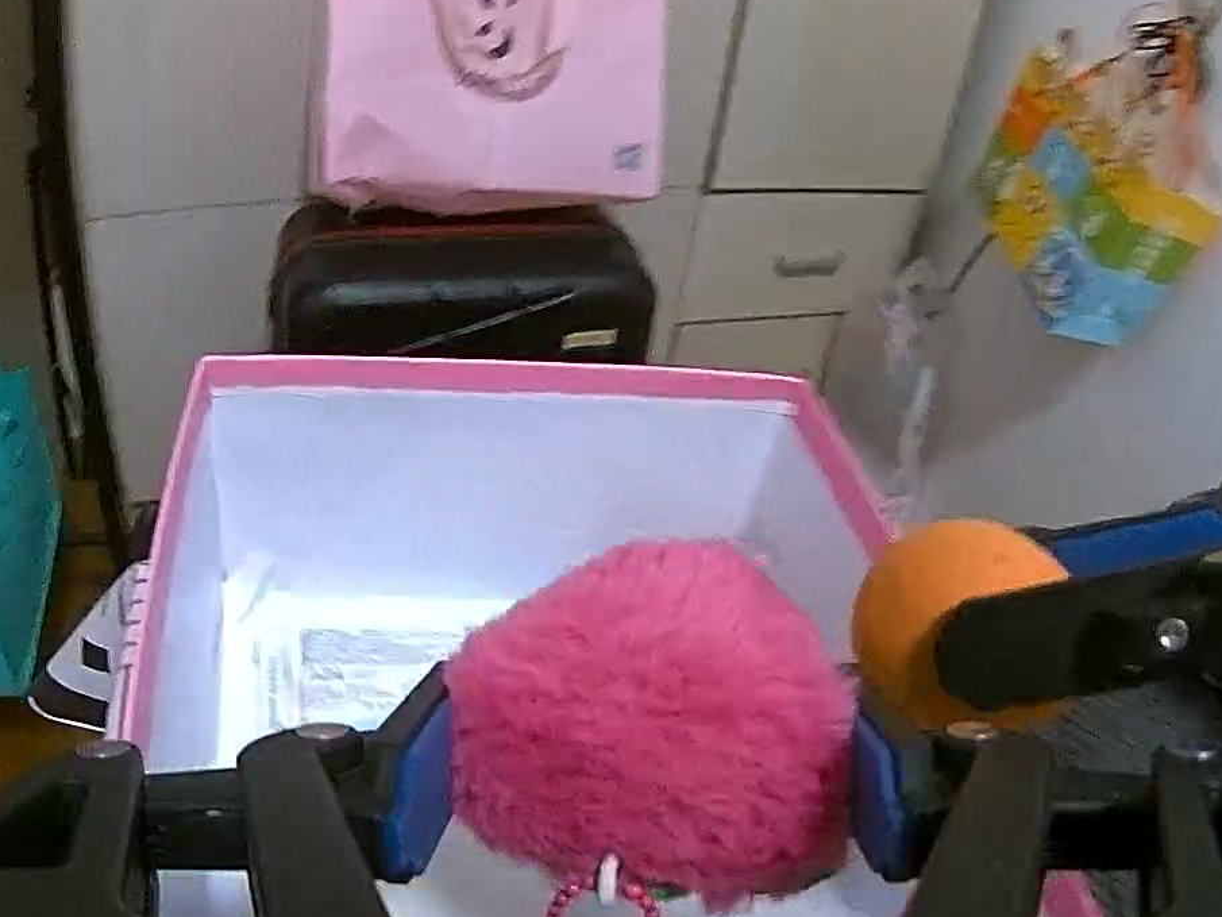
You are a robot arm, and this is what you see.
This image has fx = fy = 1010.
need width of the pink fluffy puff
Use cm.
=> 5.3cm.
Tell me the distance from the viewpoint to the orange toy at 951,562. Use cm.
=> 16.2cm.
